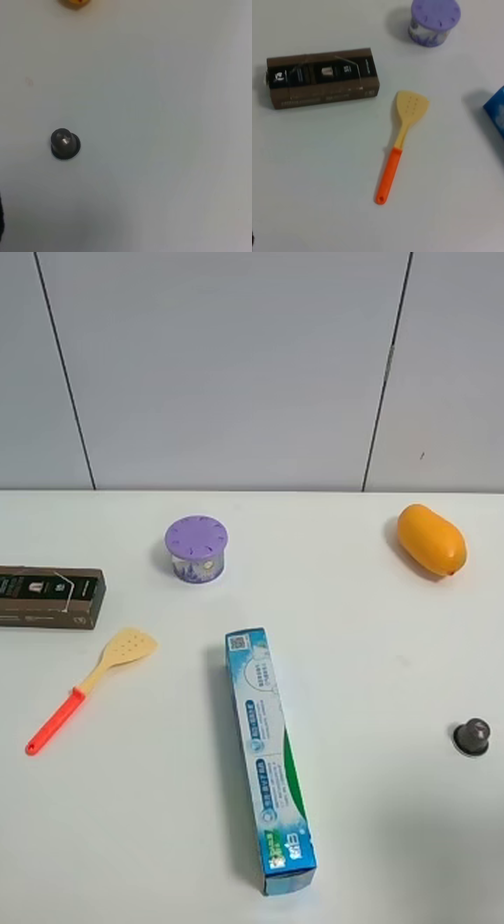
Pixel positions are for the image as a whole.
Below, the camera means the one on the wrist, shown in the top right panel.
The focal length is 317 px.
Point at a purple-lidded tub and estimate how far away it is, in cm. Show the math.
Pixel: (433, 20)
Opposite edges: (410, 23), (457, 23)
Span in pixels = 457 - 410 = 47 px
Real span ≈ 7.2 cm
Distance from the camera = focal length * real span / span in pixels = 317 * 7.2 / 47 = 48.6 cm
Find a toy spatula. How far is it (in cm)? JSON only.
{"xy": [400, 145], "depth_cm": 44.3}
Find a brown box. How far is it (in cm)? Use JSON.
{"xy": [322, 77], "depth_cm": 44.5}
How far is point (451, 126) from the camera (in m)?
0.473
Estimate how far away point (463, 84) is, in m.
0.507
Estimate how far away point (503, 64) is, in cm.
53.2
